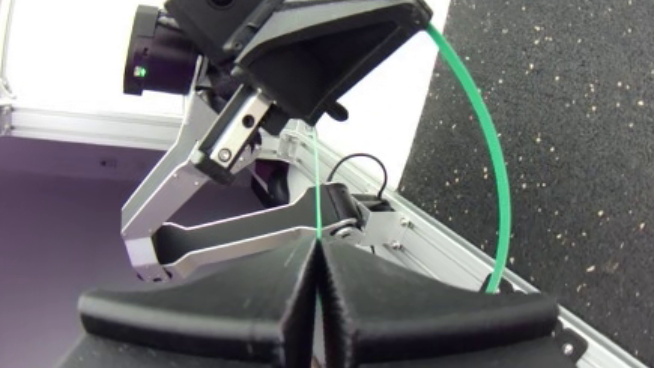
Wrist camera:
Let me know the depth of point (532, 95). Give it in cm. A rough figure will do. Return JSON.
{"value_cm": 35}
Find the difference in distance from the camera, point (51, 95) versus point (549, 242). Give it in cm. A rough figure will do. Return JSON.
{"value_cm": 21}
Say how far point (579, 307) is from point (289, 262). Give it in cm. A rough figure will do. Return JSON.
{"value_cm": 37}
What is the depth value of point (579, 307)? Give it in cm. A rough figure will do. Return JSON.
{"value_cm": 28}
Which is nearer to us in this shot, point (289, 262) or point (561, 137)? Return JSON.
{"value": "point (289, 262)"}
Kindly provide the distance between point (532, 95) and point (51, 95). Give it in cm. A rough figure will do. Return JSON.
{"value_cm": 87}
